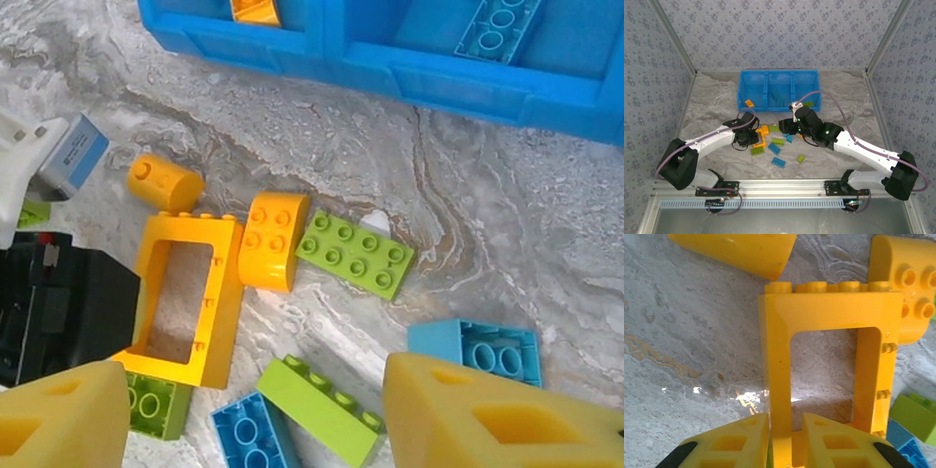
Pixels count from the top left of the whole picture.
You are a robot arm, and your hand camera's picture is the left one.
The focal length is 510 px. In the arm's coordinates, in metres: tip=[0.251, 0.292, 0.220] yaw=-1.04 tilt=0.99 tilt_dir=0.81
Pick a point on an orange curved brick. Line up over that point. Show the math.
Orange curved brick: at (274, 241)
Spot straight below the gripper: (411, 427)
Error right in the image ≈ -0.060 m
Error up in the image ≈ 0.104 m
Image right, in the arm's axes = (cos(yaw), sin(yaw)) = (cos(-1.04), sin(-1.04)) = (0.506, -0.862)
Image up, in the arm's axes = (-sin(yaw), cos(yaw)) = (0.862, 0.506)
Move = error right × image right + error up × image up = -0.060 × (0.506, -0.862) + 0.104 × (0.862, 0.506) = (0.059, 0.104) m
Goal = tip + move = (0.251, 0.292) + (0.059, 0.104) = (0.310, 0.396) m
Length of the move = √(0.059² + 0.104²) = 0.120 m
Lined up already (within 0.02 m)? 0.120 ≥ 0.02, so no
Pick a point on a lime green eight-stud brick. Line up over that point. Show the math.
Lime green eight-stud brick: at (357, 253)
Spot straight below the gripper: (411, 427)
Error right in the image ≈ -0.014 m
Error up in the image ≈ 0.093 m
Image right, in the arm's axes = (cos(yaw), sin(yaw)) = (cos(-1.04), sin(-1.04)) = (0.506, -0.862)
Image up, in the arm's axes = (-sin(yaw), cos(yaw)) = (0.862, 0.506)
Move = error right × image right + error up × image up = -0.014 × (0.506, -0.862) + 0.093 × (0.862, 0.506) = (0.073, 0.059) m
Goal = tip + move = (0.251, 0.292) + (0.073, 0.059) = (0.324, 0.351) m
Length of the move = √(0.073² + 0.059²) = 0.094 m
Lined up already (within 0.02 m)? 0.094 ≥ 0.02, so no
